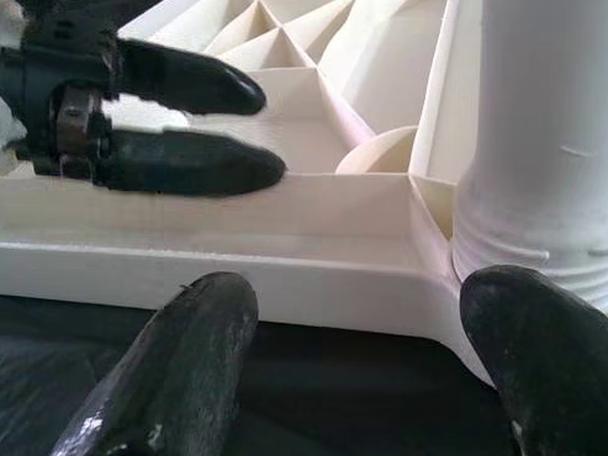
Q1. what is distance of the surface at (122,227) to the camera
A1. It's 25.7 centimeters away.

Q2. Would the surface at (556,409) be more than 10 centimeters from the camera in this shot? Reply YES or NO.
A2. NO

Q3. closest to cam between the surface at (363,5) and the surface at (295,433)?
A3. The nearer one is the surface at (295,433).

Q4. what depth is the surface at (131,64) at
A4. I'd say 22.2 centimeters.

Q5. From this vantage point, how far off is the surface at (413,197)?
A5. Looks like 18.8 centimeters.

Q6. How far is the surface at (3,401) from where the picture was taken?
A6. Maybe 20.3 centimeters.

